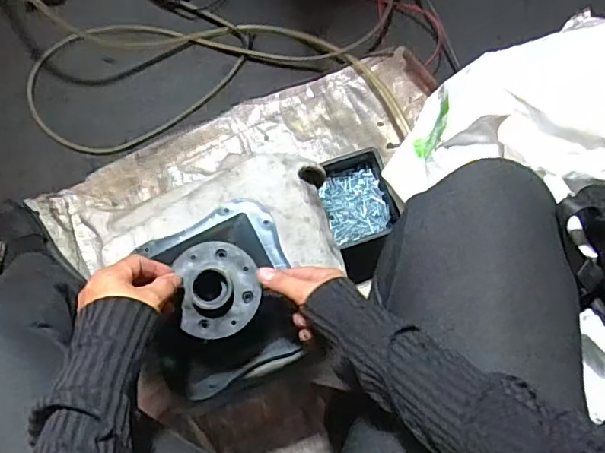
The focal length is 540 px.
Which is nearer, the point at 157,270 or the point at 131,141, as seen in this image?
the point at 157,270

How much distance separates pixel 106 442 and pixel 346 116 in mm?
702

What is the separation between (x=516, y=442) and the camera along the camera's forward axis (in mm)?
373

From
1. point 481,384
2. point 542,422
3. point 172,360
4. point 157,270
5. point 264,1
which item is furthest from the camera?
point 264,1

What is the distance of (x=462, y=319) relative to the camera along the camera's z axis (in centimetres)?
48.3

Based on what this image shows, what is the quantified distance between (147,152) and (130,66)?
179mm

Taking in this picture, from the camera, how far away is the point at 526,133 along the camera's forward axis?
0.589 meters

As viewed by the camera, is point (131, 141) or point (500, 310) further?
point (131, 141)

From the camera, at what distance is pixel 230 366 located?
0.604 metres

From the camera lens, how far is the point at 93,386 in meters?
0.396

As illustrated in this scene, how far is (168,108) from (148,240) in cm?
41.4

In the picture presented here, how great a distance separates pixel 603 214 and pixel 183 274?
0.398 metres

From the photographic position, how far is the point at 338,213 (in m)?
0.809

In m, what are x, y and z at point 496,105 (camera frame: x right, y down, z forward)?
(0.211, -0.132, 0.590)

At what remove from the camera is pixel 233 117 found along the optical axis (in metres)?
0.941

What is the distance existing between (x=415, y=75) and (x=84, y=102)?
58.6cm

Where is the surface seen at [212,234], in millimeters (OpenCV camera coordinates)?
(-105, 9, 635)

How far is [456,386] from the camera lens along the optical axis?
16.16 inches

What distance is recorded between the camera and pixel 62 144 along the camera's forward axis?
94.2 centimetres

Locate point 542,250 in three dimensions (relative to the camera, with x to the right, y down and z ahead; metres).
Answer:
(0.217, 0.022, 0.491)

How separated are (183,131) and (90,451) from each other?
64.8 centimetres

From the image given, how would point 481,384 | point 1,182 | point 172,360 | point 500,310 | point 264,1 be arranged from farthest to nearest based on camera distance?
point 264,1 → point 1,182 → point 172,360 → point 500,310 → point 481,384

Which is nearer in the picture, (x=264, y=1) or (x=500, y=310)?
(x=500, y=310)
